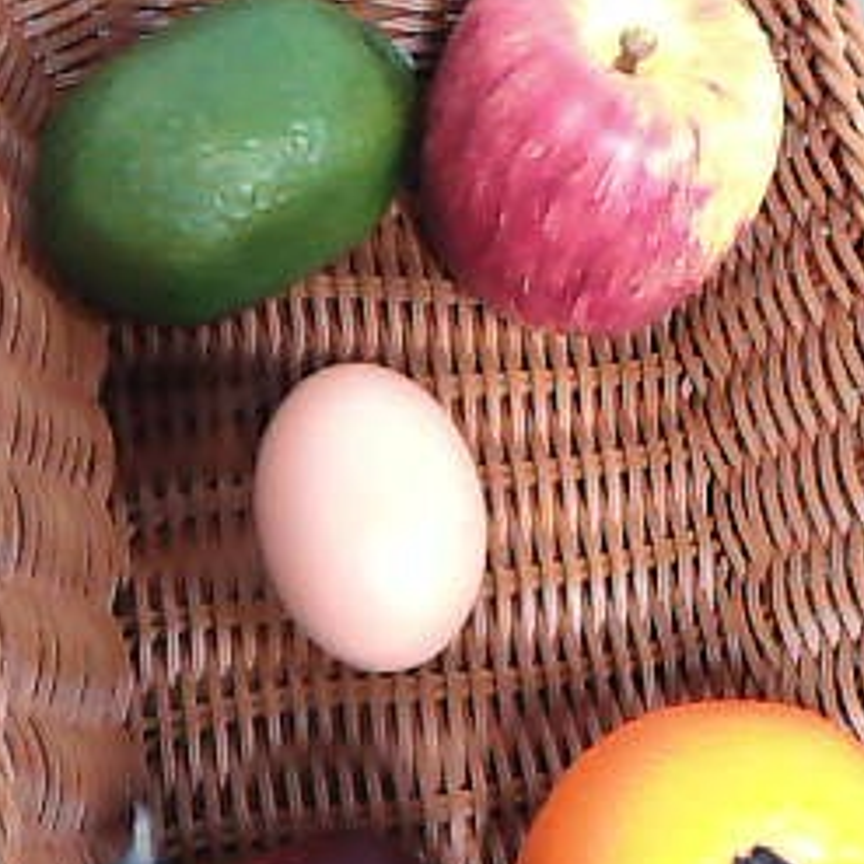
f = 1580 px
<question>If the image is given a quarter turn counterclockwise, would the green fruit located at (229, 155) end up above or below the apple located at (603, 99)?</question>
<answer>below</answer>
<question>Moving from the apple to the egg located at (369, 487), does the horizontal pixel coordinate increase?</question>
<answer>no</answer>
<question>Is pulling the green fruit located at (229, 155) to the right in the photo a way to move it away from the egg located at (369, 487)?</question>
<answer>no</answer>
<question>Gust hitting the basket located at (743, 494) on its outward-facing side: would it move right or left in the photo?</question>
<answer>left</answer>
